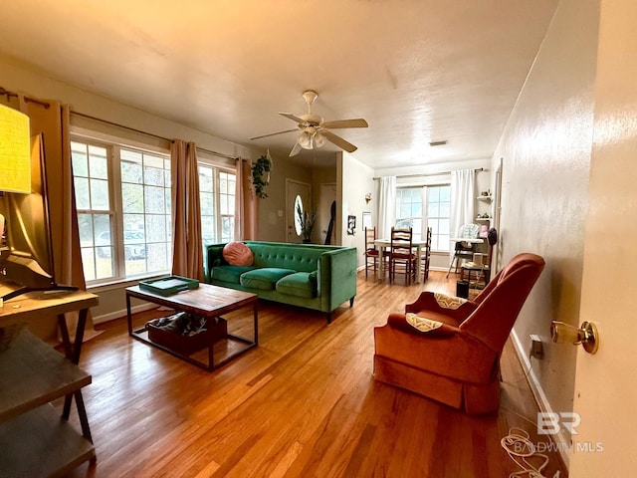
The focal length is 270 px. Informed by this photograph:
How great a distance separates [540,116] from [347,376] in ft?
7.87

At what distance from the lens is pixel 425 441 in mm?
1405

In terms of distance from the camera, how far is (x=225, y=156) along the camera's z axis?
4.35m

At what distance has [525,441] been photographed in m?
1.40

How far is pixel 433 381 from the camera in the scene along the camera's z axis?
168 centimetres

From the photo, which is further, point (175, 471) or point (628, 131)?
point (175, 471)

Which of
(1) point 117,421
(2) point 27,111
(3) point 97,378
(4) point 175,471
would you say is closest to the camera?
(4) point 175,471

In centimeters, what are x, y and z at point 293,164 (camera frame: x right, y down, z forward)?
(-57, -167, 598)

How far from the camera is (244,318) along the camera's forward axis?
10.2 ft

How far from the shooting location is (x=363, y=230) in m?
6.24

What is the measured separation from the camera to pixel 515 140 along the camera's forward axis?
2871mm

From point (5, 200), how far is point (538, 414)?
4073 mm

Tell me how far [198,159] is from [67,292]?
3.10 meters

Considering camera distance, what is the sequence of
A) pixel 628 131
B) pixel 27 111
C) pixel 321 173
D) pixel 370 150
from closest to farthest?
pixel 628 131
pixel 27 111
pixel 370 150
pixel 321 173

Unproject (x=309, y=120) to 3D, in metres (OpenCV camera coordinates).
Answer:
(-0.09, -1.18, 2.65)

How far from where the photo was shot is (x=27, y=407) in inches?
39.0

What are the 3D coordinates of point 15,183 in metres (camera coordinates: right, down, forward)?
(-1.27, -0.23, 1.11)

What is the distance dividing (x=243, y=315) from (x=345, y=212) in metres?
2.88

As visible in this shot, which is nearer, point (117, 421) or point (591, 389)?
point (591, 389)

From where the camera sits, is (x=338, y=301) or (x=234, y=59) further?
(x=338, y=301)

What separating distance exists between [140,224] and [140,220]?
5cm

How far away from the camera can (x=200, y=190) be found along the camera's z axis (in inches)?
162

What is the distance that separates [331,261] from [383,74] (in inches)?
72.9
